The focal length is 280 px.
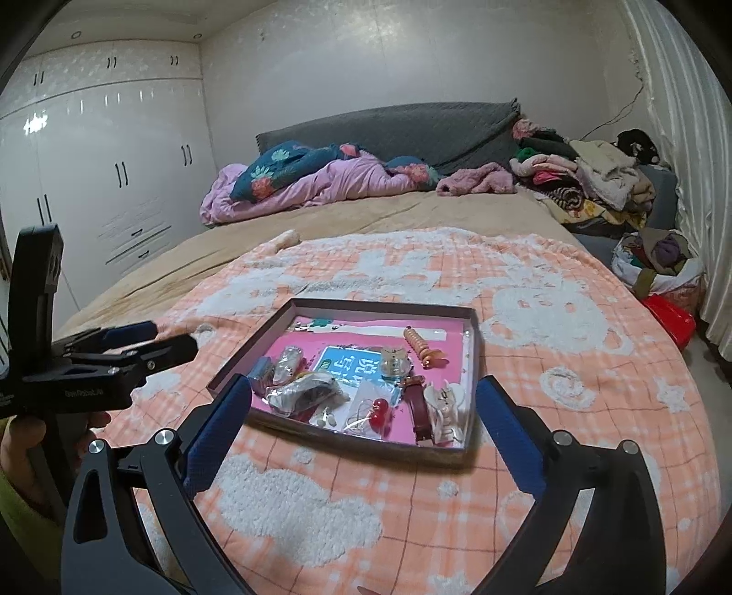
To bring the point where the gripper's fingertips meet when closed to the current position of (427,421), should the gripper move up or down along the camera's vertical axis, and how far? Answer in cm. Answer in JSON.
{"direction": "down", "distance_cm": 7.6}

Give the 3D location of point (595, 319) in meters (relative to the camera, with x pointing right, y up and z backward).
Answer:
(0.377, -0.031, -0.341)

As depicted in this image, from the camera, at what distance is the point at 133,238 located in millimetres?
1719

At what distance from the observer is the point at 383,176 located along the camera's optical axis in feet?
4.760

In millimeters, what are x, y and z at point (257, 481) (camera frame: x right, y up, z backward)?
(-109, -185, -228)

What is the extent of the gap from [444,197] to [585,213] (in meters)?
0.832

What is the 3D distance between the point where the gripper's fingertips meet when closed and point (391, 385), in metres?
0.206

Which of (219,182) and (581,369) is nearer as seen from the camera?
(581,369)

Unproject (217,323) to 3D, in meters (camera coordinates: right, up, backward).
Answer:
(-0.274, -0.043, -0.475)

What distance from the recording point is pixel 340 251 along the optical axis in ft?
2.469

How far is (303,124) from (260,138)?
45.2cm

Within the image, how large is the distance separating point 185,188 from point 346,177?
1.853 metres

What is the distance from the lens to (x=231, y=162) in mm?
2434

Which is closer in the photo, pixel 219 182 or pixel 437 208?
pixel 437 208

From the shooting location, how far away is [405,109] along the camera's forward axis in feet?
5.734

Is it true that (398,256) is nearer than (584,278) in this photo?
No

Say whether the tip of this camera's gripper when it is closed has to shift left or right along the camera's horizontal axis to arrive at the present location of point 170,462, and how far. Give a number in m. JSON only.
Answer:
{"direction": "left", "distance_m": 0.056}

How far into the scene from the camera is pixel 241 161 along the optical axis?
7.872ft

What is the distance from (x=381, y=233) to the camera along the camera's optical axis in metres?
0.874

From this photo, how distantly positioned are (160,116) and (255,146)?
3.523 feet

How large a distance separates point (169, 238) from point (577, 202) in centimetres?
310.7

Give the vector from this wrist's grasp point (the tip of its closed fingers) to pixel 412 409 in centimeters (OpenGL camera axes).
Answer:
(4.6, -6.8, -12.3)

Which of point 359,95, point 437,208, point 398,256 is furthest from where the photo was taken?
point 359,95

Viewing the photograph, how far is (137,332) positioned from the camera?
191mm

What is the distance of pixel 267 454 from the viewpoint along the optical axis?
25.4 centimetres

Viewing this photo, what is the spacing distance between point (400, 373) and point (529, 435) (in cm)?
25.7

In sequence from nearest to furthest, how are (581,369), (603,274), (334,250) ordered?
(581,369) → (603,274) → (334,250)
